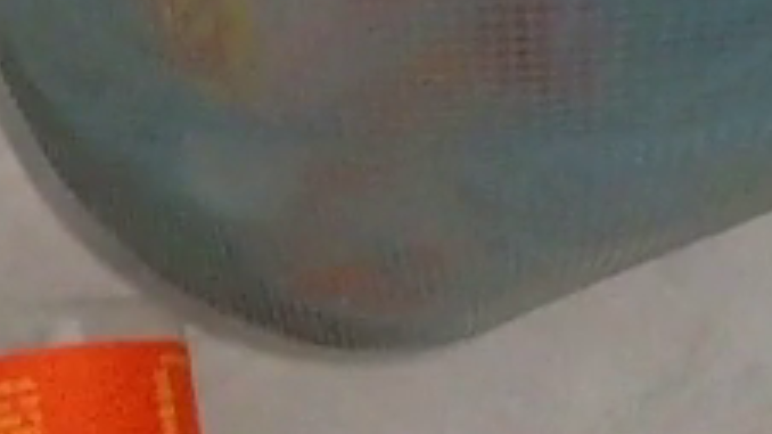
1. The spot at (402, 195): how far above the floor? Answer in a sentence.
It's 10.9 cm up.
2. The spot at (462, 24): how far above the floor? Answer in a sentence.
It's 16.6 cm up.
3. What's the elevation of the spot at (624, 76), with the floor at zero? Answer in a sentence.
Its height is 17.6 cm.
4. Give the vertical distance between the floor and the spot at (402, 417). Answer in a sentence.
It's 0.0 cm up.
